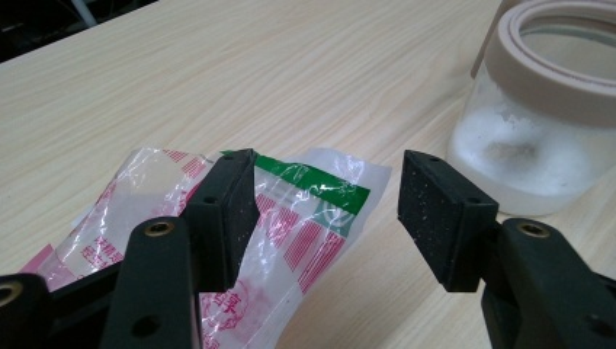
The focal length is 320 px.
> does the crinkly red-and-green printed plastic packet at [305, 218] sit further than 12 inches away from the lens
no
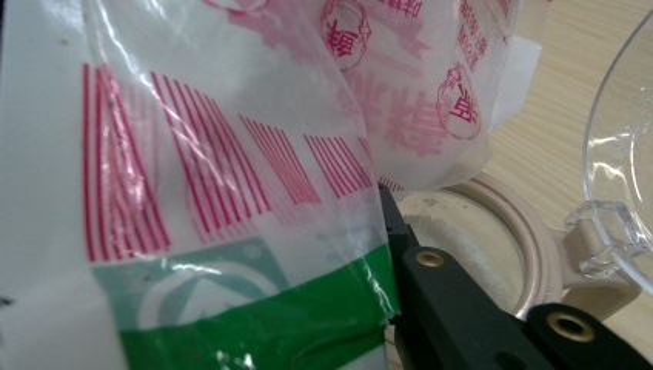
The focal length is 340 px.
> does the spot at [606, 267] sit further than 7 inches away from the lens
no
